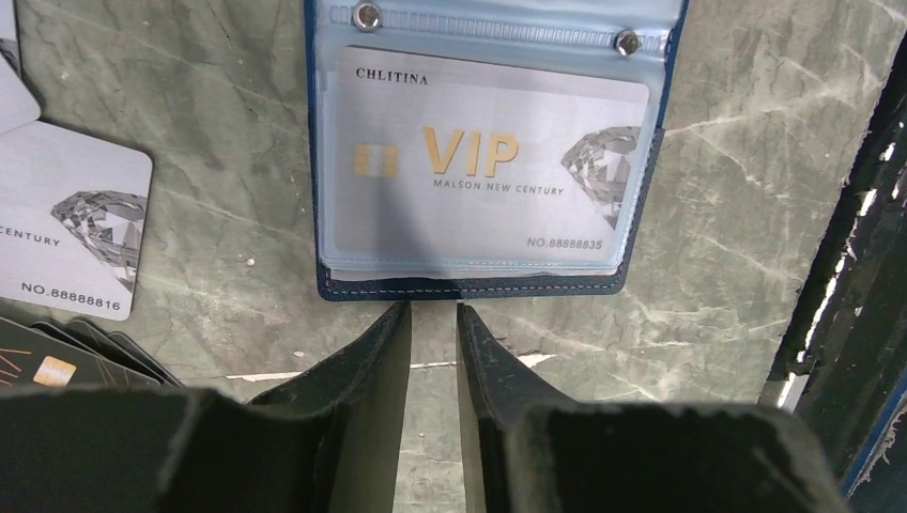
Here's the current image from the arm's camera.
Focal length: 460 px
Prompt: What's the minimum gripper opening that fits around the silver-white rectangular card at [482, 155] in mm?
Response: Best guess: 58 millimetres.

Prompt: Determine the length of the silver-white rectangular card at [482, 155]. Report lengths in mm.
Response: 93 millimetres end to end.

Prompt: Work out how far the white card at [74, 179] is from the silver-white rectangular card at [482, 155]. Report lengths in mm.
Response: Just about 109 millimetres.

